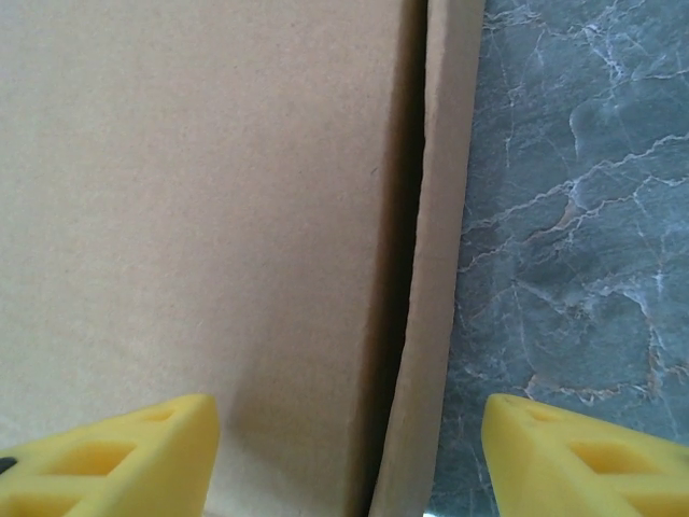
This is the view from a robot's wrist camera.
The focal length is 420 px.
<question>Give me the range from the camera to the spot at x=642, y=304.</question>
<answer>about 11.1 cm</answer>
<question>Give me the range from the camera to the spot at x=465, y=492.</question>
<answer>about 13.0 cm</answer>
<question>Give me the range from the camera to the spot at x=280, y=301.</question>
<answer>about 9.7 cm</answer>
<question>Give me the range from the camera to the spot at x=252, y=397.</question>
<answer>about 9.7 cm</answer>
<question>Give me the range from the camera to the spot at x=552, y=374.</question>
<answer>about 12.0 cm</answer>
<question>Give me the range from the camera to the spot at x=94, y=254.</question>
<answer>about 12.6 cm</answer>
